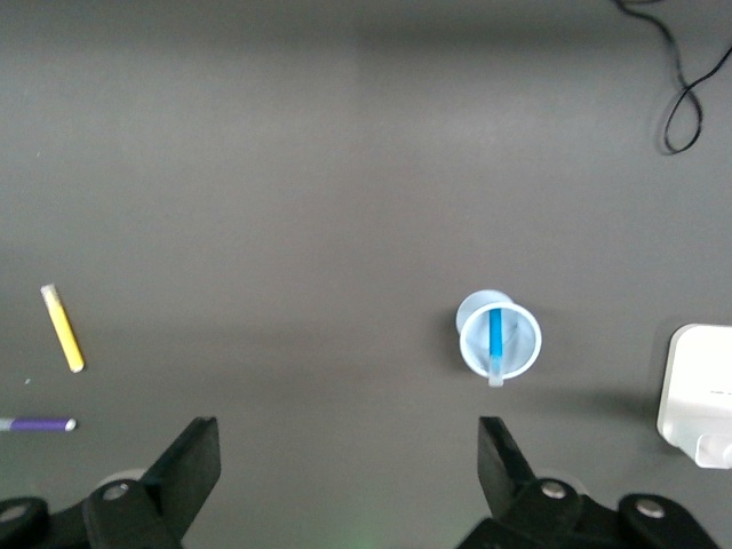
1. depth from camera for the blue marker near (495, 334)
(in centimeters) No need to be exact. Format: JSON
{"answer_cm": 52}
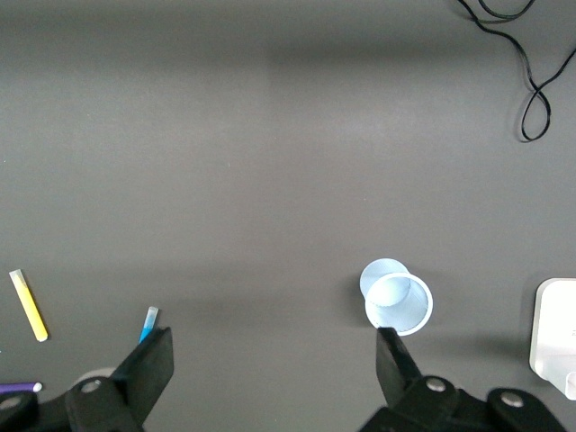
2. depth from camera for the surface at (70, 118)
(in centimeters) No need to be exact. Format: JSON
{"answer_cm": 55}
